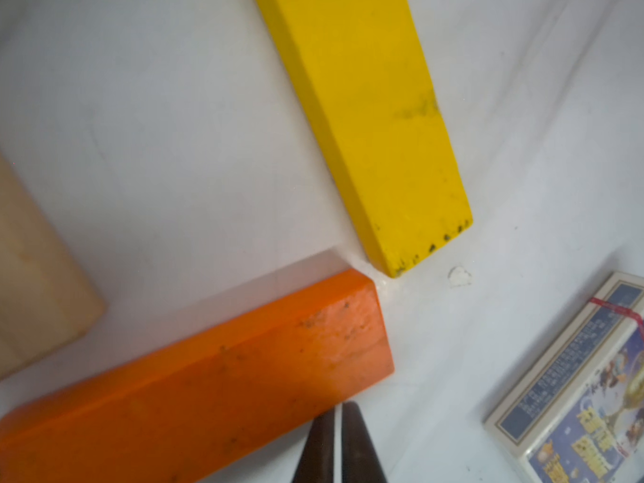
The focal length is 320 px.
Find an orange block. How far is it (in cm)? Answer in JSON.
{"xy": [111, 443], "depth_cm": 6.8}
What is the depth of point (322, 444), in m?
0.076
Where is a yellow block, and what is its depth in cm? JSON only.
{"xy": [335, 11], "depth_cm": 6.8}
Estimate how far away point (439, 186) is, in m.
0.085
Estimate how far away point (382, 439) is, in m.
0.112
